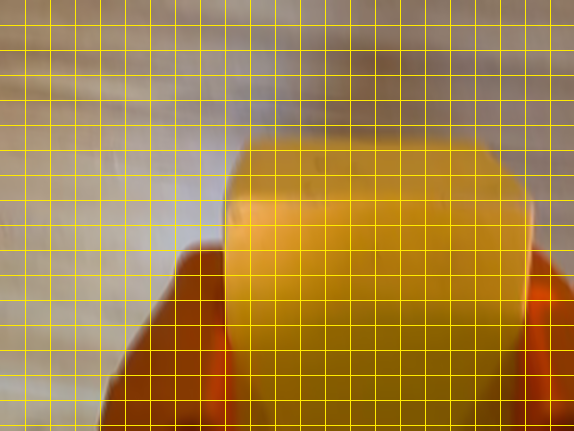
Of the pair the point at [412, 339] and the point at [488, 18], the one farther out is the point at [488, 18].
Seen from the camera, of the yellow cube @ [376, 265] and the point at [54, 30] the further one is the point at [54, 30].
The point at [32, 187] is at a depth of 25.0 centimetres.
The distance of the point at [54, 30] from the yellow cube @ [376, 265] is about 15.9 centimetres.
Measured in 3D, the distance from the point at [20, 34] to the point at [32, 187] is 4.4 centimetres.
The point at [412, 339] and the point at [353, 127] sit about 12.8 centimetres from each other.
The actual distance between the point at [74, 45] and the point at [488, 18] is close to 11.6 centimetres.
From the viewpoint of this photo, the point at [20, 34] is 23.9 centimetres away.
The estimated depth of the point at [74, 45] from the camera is 23.8 centimetres.
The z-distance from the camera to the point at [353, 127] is 23.7 centimetres.
